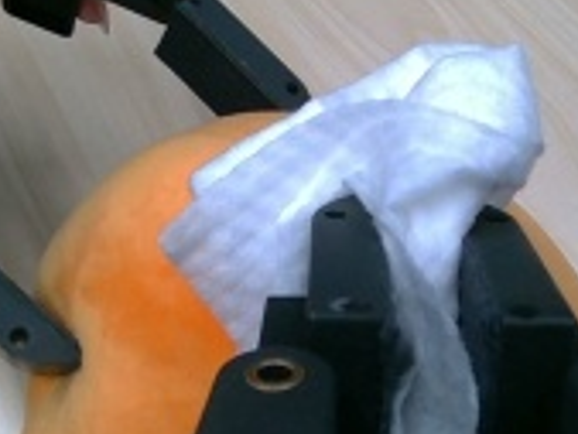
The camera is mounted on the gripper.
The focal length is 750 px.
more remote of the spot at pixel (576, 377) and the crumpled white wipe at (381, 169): crumpled white wipe at (381, 169)
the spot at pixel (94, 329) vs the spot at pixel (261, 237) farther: spot at pixel (94, 329)
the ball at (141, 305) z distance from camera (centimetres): 10.4
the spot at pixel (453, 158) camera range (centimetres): 9.2
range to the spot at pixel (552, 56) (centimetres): 29.5
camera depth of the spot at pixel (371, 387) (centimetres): 7.2
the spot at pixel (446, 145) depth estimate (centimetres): 9.3
